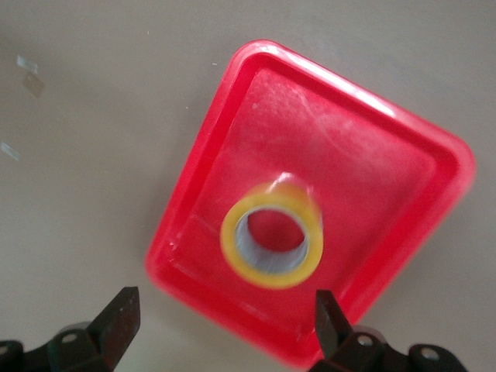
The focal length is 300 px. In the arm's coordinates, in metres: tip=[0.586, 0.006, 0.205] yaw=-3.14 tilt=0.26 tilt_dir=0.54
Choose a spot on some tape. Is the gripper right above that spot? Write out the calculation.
Tape: pixel (266, 267)
Going straight down, the gripper lands at: (271, 208)
Error right in the picture ≈ -0.008 m
Error up in the picture ≈ -0.079 m
Picture right, in the arm's axes = (cos(yaw), sin(yaw)) = (cos(-3.14), sin(-3.14)) = (-1.000, -0.002)
Picture up, in the arm's axes = (-sin(yaw), cos(yaw)) = (0.002, -1.000)
Move = error right * picture right + error up * picture up = -0.008 * (-1.000, -0.002) + (-0.079) * (0.002, -1.000) = (0.008, 0.079) m
Goal = tip + move = (0.586, 0.006) + (0.008, 0.079) = (0.594, 0.085) m
Length of the move = sqrt(0.008^2 + 0.079^2) = 0.079 m
Lined up (within 0.02 m)? 0.079 >= 0.02, so no
